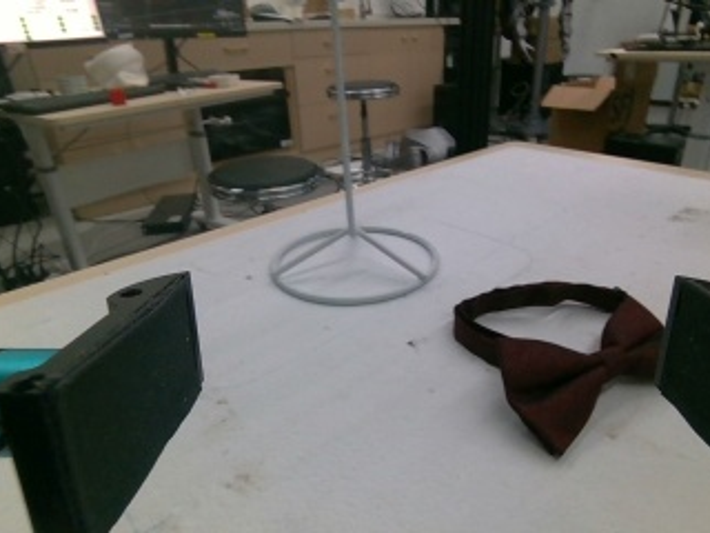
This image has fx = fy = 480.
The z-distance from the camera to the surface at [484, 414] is 24.2 cm.
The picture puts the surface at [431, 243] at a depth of 43.1 cm.
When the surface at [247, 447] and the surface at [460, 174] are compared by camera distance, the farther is the surface at [460, 174].
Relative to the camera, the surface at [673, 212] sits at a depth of 47.0 cm.
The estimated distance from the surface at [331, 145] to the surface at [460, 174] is 260.9 cm.
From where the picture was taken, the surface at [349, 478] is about 21.3 cm away.
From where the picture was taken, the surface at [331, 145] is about 312.5 cm away.
